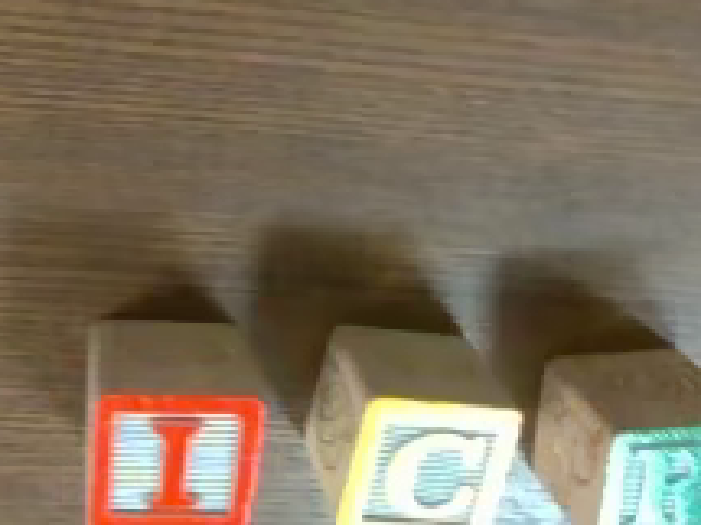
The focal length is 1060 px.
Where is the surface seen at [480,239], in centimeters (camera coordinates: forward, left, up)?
(22.1, -2.5, 0.5)

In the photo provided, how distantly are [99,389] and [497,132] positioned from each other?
0.091 meters

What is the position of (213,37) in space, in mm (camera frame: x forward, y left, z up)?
(191, 25, 41)

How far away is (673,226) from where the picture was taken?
230 mm

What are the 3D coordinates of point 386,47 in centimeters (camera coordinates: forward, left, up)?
(20.0, -0.6, 4.0)

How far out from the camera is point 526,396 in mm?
239

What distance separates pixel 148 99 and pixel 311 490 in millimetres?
96

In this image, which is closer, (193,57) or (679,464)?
(193,57)

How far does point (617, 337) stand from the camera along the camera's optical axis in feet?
0.781

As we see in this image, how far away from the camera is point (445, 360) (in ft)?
0.706

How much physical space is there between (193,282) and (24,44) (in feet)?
0.187

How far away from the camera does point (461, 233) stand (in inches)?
8.64

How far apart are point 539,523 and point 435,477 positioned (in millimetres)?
60

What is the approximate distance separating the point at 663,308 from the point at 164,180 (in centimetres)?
11.0

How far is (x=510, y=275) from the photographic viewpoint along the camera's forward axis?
0.226 meters

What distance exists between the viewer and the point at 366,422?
0.196 m

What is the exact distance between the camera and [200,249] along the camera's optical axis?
8.15 inches

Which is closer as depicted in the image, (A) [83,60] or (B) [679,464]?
(A) [83,60]

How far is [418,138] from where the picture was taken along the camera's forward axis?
0.686 feet

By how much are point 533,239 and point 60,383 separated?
0.100 meters
